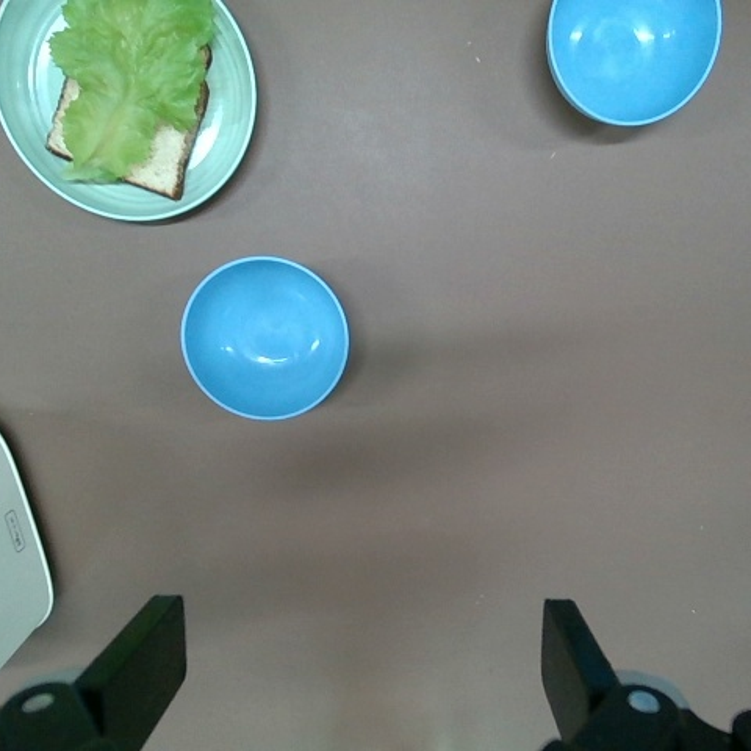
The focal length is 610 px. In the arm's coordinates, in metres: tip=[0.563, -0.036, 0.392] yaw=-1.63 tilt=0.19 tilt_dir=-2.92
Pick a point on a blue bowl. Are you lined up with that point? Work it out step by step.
Blue bowl: pixel (263, 321)
Going straight down, the gripper lands at: (370, 335)
Gap right in the image ≈ -0.090 m
Gap up in the image ≈ 0.019 m
Image right, in the arm's axes = (cos(yaw), sin(yaw)) = (cos(-1.63), sin(-1.63)) = (-0.059, -0.998)
Image up, in the arm's axes = (-sin(yaw), cos(yaw)) = (0.998, -0.059)
Move = gap right × image right + gap up × image up = -0.090 × (-0.059, -0.998) + 0.019 × (0.998, -0.059) = (0.024, 0.089) m
Target = tip + move = (0.563, -0.036) + (0.024, 0.089) = (0.587, 0.053) m
Distance to move = √(0.024² + 0.089²) = 0.092 m
Lined up (within 0.02 m)? 0.092 ≥ 0.02, so no
